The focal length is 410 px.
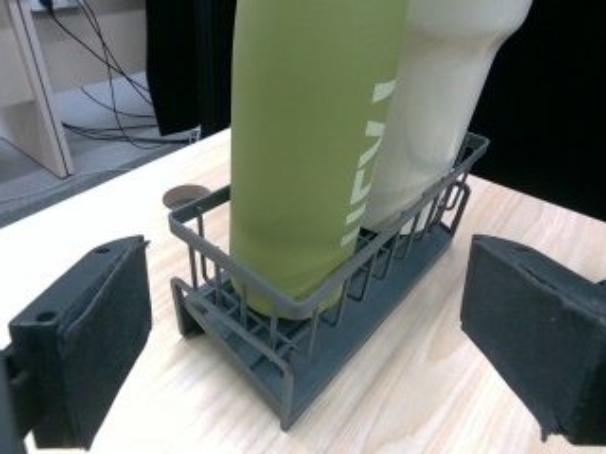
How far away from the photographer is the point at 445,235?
372 mm

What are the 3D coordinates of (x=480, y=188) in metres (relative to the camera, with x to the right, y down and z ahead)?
(0.195, -0.043, 0.469)

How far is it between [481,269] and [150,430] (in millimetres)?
210

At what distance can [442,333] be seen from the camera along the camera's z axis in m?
0.301

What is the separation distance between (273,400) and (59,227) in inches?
10.18

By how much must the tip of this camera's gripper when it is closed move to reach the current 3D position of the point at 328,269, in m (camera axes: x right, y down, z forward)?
(0.011, 0.014, 0.097)

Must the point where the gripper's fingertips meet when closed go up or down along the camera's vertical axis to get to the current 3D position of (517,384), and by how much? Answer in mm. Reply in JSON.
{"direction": "down", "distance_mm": 24}

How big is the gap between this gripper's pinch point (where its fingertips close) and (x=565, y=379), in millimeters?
62

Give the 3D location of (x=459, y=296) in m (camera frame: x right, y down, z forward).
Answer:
(0.123, 0.055, 0.334)

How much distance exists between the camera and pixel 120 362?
0.266 feet

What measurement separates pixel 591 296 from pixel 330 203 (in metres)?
0.120

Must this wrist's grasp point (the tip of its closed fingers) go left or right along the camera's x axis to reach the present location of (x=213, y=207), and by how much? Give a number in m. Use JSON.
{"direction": "left", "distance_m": 0.054}

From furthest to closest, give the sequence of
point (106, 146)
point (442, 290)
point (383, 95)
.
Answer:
point (106, 146)
point (442, 290)
point (383, 95)

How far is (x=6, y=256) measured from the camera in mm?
321

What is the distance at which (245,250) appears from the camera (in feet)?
0.687

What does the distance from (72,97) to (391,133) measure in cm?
240.8

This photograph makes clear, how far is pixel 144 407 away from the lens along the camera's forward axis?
23.5 centimetres

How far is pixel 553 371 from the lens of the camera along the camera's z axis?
0.245 feet

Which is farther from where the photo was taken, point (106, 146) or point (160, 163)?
point (106, 146)

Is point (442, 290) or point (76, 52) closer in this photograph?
point (442, 290)

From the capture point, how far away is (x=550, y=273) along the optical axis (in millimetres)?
80

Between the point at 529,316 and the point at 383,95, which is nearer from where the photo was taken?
the point at 529,316

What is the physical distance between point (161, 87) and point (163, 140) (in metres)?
0.422

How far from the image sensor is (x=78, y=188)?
153.5 cm

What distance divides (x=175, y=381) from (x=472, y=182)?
38.2 centimetres

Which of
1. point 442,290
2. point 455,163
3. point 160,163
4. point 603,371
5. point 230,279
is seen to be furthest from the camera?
point 160,163

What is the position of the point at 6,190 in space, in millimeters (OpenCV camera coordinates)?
(-1148, -143, 1505)
